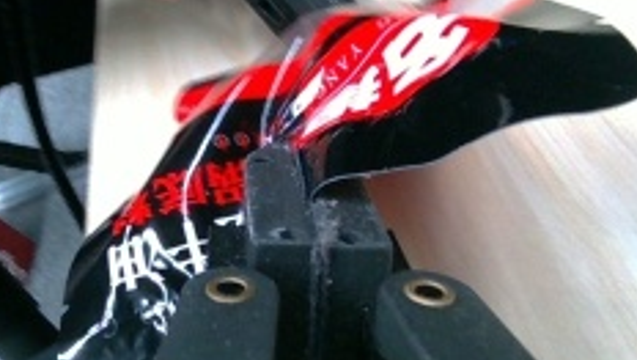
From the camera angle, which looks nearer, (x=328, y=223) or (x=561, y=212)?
(x=328, y=223)

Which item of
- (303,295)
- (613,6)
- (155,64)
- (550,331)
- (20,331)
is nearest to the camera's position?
(303,295)

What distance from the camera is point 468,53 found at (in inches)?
3.41

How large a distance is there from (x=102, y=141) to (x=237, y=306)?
0.602ft

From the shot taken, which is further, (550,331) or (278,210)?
(550,331)

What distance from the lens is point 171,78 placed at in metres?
0.239

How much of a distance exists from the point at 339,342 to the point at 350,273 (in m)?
0.010

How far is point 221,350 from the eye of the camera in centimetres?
6.1

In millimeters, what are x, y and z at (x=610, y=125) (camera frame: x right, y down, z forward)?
(76, -15, 169)

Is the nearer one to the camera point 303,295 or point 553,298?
point 303,295

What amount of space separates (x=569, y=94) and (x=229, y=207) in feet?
0.205

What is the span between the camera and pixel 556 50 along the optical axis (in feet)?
0.277

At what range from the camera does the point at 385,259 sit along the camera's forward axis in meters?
0.080

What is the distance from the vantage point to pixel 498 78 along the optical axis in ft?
0.283

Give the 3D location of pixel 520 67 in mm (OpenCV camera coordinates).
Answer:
(27, -16, 86)

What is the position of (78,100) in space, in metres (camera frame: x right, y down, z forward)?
(-0.560, -0.185, 1.324)

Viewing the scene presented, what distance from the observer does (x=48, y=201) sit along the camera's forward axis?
3.972 ft

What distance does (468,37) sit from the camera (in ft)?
0.289

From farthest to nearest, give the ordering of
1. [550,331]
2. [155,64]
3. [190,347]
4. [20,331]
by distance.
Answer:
[20,331], [155,64], [550,331], [190,347]

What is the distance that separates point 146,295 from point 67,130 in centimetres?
128.4

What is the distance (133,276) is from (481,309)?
0.071 meters

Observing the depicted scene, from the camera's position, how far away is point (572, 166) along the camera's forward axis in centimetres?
16.5

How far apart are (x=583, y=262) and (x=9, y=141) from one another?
139.4cm
